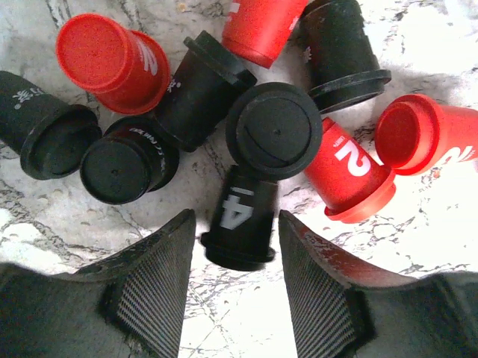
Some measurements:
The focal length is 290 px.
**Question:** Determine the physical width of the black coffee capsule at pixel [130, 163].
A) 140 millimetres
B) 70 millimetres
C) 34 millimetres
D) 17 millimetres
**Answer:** C

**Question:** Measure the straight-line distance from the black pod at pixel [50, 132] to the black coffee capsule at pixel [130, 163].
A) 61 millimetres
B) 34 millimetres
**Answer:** B

